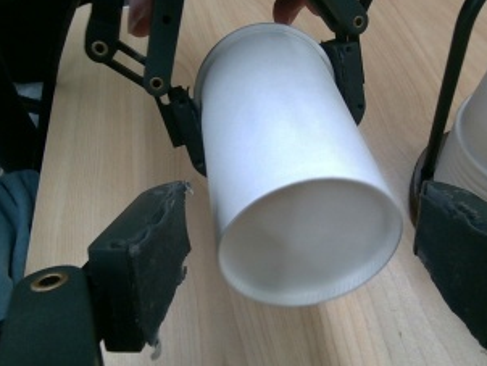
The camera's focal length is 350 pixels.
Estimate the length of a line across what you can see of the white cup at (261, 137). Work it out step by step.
True size ≈ 10.6 cm
Opposite edges: (218, 45), (336, 296)
Size in pixels = √((336 - 218)² + (296 - 45)²) = 277 px
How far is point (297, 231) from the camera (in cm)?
10.6
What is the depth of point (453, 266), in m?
0.081
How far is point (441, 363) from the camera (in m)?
0.172
